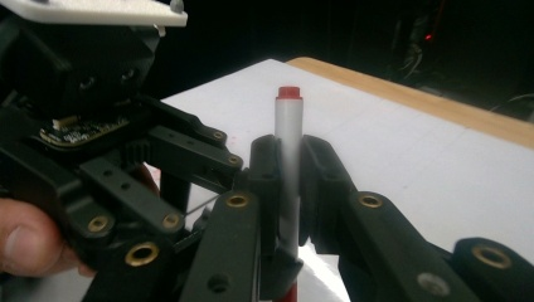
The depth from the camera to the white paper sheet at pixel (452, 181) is 0.282 m.
